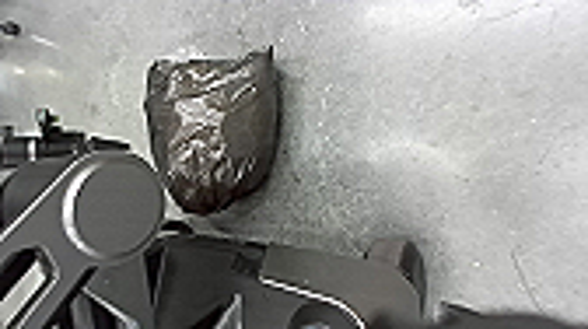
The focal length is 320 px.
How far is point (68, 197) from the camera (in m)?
0.286
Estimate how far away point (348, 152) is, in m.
0.623
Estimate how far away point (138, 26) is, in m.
1.020
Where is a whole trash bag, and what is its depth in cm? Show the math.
Location: (211, 131)
Edge pixels: (208, 61), (225, 204)
Size in pixels = √((225 − 208)² + (204 − 61)²) = 144 px
Actual size ≈ 27.9 cm
Depth = focal length × actual size / size in pixels = 320 × 27.9 / 144 = 62.0 cm
